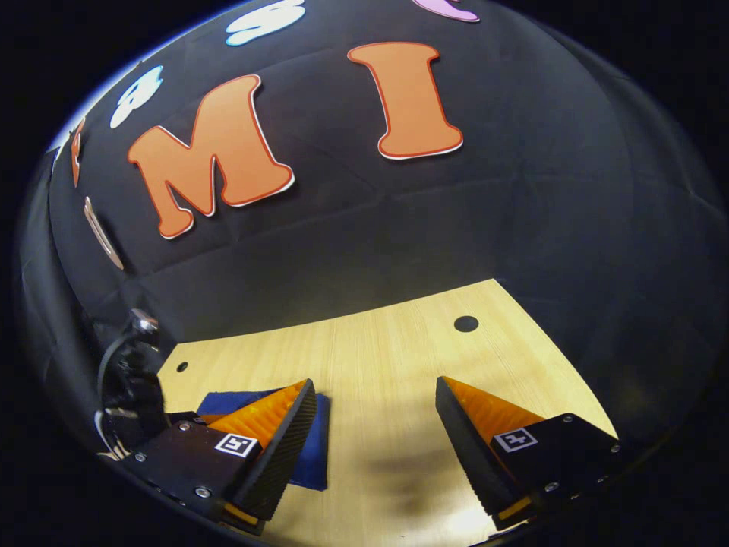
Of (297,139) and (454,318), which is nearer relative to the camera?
(297,139)

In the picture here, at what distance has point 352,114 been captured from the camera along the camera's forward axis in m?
0.31

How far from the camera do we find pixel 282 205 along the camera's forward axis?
0.41 m

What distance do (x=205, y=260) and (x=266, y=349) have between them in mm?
292

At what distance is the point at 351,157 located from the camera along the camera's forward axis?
1.193ft

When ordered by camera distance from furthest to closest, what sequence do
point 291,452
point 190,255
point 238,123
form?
point 190,255 > point 238,123 > point 291,452

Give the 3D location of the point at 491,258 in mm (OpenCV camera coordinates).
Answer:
(290, -40, 499)

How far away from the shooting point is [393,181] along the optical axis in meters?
0.39

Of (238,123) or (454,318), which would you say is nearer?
(238,123)

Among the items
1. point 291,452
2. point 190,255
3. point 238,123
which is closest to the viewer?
point 291,452

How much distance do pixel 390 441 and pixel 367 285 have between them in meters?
0.37

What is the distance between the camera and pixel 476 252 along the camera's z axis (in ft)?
1.60

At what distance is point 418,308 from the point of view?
550mm

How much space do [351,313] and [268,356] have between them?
246mm

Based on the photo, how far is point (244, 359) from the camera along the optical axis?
0.54 metres

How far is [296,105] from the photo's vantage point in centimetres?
29.4

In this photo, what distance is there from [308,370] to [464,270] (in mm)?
425

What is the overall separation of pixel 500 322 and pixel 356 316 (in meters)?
0.34

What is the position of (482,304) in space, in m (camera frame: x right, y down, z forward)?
(0.264, 0.077, 0.493)

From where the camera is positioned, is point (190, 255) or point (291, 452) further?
point (190, 255)

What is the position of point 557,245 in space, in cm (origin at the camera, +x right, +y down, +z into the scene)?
(46.0, -7.9, 44.2)

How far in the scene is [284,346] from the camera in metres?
0.55

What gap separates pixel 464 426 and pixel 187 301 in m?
0.72
